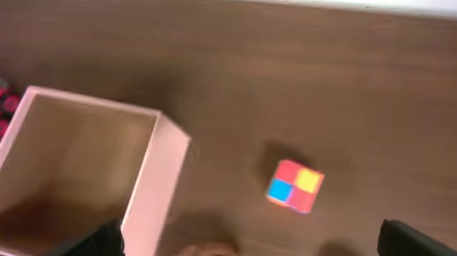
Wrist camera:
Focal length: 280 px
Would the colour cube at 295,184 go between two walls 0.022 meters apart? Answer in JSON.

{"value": false}

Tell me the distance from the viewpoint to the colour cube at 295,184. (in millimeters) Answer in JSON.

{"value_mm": 322}

